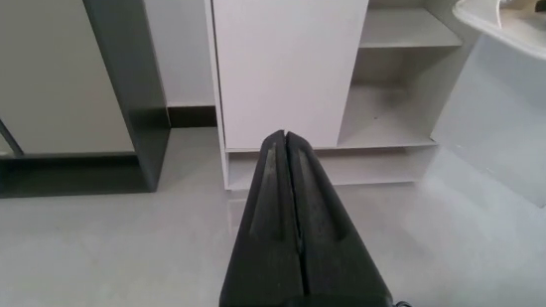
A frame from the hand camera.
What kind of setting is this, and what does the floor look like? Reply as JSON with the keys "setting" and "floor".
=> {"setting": "indoor room", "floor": "pale grey and shiny"}
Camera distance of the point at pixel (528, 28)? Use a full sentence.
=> The picture puts the point at pixel (528, 28) at a depth of 36.1 centimetres.
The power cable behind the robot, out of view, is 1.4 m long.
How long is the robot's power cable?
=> The power cable is 1.4 m long.
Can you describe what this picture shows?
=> A dark gripper points across a pale, shiny floor toward a white cabinet with open shelves, with a grey and black piece of furniture on the left and part of a white object at the upper right.
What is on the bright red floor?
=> The floor is pale grey, not red.
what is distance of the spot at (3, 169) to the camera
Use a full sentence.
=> Looking through the camera, the spot at (3, 169) is about 73.1 centimetres away.
